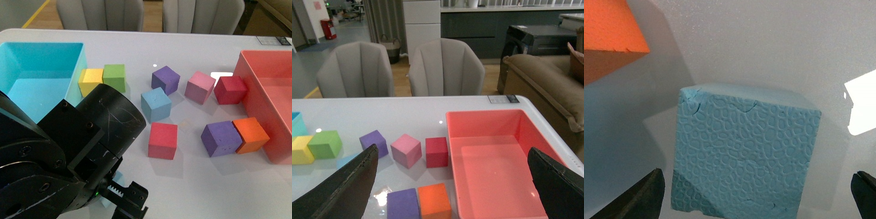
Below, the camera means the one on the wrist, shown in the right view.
the orange block at (x=587, y=31) target offset from the fingertips: 7.6 cm to the left, 5.5 cm up, 3.7 cm forward
